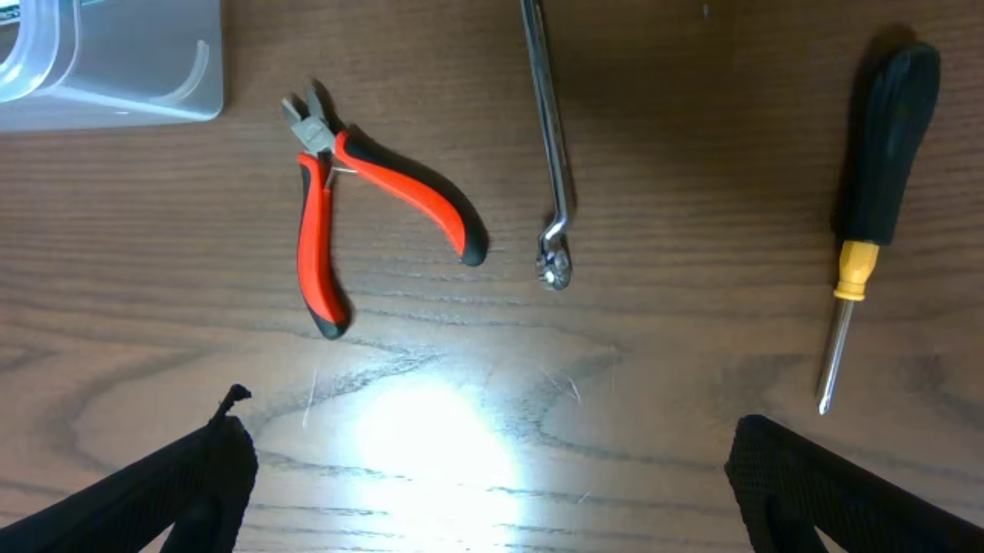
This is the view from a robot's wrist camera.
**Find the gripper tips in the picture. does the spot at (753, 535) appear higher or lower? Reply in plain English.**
In the picture, the spot at (753, 535) appears lower than the gripper tips.

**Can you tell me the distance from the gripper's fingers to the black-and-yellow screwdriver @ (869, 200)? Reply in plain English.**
The black-and-yellow screwdriver @ (869, 200) lies roughly 7.5 in from the fingertips.

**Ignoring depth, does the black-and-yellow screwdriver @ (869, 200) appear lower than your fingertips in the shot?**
No.

